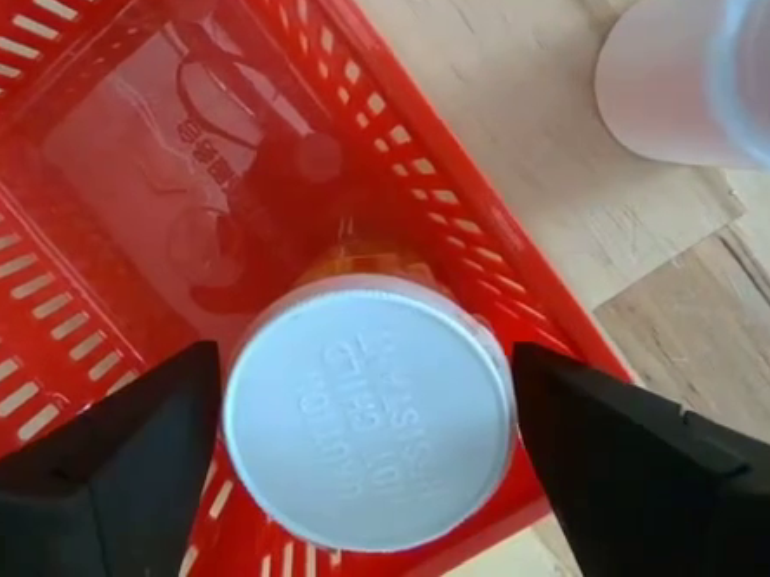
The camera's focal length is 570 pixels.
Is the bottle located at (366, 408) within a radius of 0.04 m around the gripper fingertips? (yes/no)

Yes

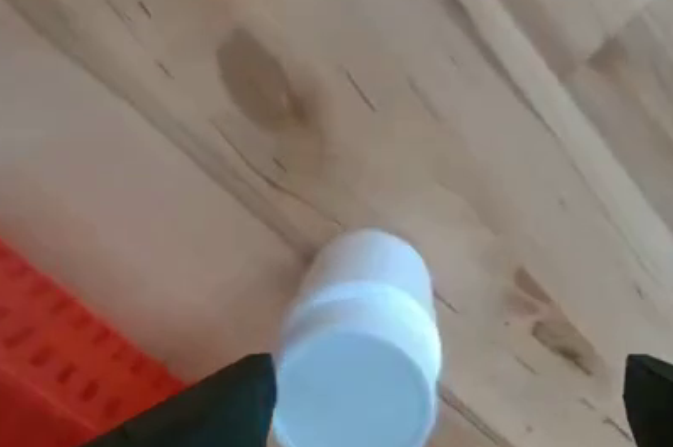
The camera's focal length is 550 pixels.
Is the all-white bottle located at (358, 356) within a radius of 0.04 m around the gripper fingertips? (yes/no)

Yes

